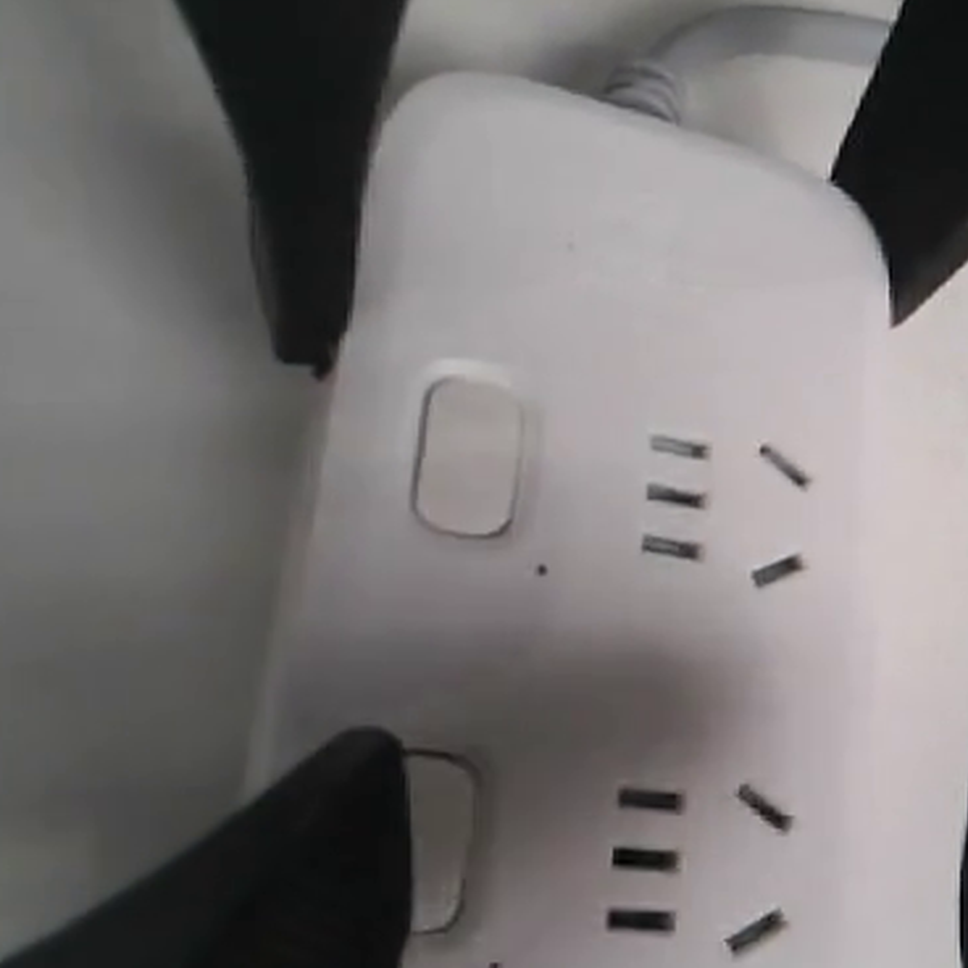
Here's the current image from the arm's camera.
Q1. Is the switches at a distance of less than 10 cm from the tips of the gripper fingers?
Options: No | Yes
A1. Yes

